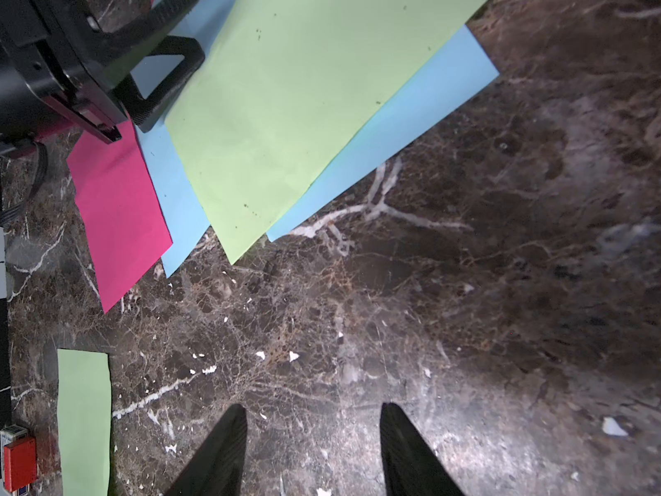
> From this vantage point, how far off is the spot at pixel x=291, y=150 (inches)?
7 in
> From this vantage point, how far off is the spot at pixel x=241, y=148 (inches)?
8 in
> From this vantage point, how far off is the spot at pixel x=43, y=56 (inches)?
5 in
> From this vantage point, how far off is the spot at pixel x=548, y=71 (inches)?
5 in
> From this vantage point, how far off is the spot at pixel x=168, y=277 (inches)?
10 in
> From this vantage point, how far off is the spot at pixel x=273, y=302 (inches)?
8 in
